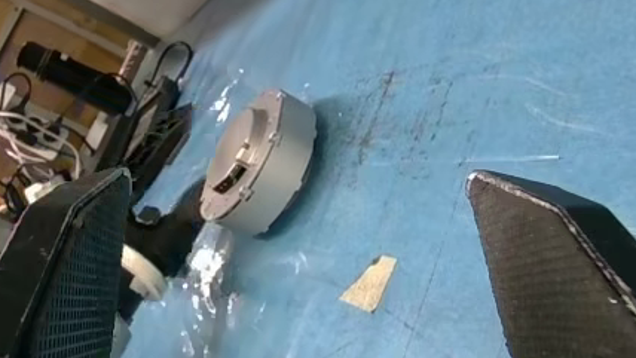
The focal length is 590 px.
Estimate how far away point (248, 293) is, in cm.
32.9
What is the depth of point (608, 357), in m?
0.066
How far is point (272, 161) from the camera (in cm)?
32.6
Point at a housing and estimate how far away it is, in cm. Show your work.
Pixel: (262, 161)
Endpoints: (237, 232), (284, 93)
Apparent span = √((284 - 237)² + (232 - 93)²) = 147 px
Actual span ≈ 8.6 cm
Distance = focal length · actual span / apparent span = 590 · 8.6 / 147 = 34.5 cm
